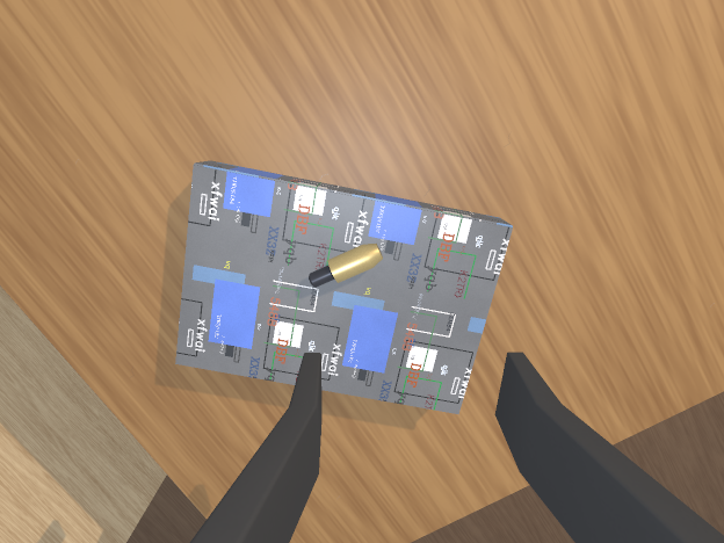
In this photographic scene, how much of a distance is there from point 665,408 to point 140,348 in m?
0.36

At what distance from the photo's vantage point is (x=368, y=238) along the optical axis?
25.6 cm

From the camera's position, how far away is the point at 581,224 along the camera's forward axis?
280 mm

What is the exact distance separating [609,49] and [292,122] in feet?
0.59

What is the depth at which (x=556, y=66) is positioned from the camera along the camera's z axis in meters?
0.26

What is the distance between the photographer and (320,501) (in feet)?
1.12

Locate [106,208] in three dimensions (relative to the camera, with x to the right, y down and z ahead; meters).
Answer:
(-0.157, -0.039, 0.281)

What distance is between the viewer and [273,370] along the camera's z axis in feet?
0.92

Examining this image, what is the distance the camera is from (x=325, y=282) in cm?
25.3

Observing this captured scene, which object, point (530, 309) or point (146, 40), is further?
point (530, 309)

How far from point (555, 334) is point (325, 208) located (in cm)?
17.3

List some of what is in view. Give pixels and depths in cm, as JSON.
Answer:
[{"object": "book", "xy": [354, 321], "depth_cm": 27.0}, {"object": "plug", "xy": [347, 265], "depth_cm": 24.6}]

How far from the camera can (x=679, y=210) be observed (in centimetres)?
27.7

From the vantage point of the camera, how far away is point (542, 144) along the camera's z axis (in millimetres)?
267

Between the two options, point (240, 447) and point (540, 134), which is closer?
point (540, 134)

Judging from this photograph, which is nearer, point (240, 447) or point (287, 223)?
point (287, 223)

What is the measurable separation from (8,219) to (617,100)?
0.37 m

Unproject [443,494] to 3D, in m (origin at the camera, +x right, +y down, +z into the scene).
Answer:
(0.060, 0.164, 0.338)
